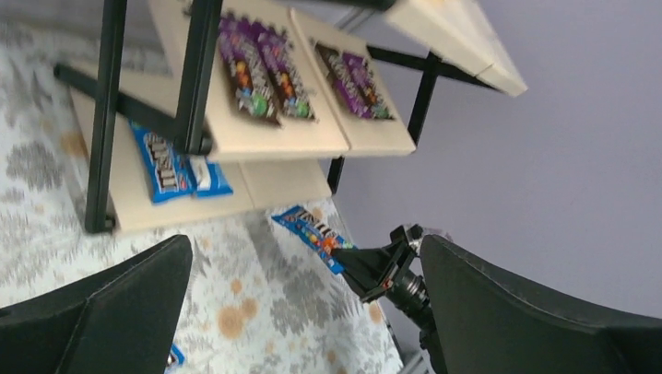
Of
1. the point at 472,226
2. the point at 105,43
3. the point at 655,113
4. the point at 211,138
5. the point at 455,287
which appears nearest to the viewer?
the point at 455,287

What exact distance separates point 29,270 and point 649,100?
872 mm

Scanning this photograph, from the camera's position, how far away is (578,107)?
2.242 feet

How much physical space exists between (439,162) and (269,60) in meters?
0.48

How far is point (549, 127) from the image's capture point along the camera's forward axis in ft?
2.32

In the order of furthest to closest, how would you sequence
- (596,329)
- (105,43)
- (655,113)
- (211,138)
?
(655,113) → (105,43) → (211,138) → (596,329)

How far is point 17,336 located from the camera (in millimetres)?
58

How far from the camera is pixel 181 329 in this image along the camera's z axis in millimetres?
497

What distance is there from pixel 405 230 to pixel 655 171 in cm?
39.9

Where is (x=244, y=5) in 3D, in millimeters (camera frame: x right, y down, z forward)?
(-110, -231, 497)

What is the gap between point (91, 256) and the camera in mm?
450

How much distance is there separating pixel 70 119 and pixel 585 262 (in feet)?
2.75

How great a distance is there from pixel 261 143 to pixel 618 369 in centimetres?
36.9

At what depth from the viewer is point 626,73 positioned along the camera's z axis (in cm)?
64.3

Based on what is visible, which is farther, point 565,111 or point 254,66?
point 565,111

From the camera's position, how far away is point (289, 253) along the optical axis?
2.318 ft

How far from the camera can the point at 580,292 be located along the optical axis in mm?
713

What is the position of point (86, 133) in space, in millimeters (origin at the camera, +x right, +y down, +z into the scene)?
(-316, -70, 495)

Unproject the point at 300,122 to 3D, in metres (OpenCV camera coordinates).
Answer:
(-0.037, -0.076, 0.472)

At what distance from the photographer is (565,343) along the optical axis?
0.07m

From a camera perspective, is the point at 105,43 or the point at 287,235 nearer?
the point at 105,43

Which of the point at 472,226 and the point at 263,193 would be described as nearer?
the point at 263,193

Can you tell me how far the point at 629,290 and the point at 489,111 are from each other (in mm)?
382
